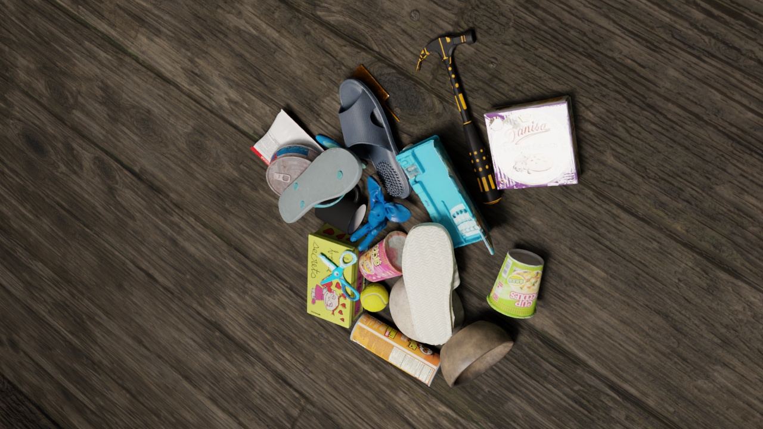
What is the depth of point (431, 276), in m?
1.088
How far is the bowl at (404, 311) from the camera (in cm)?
121.1
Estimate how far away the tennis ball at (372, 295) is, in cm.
126.3
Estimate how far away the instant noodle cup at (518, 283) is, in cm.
105.9
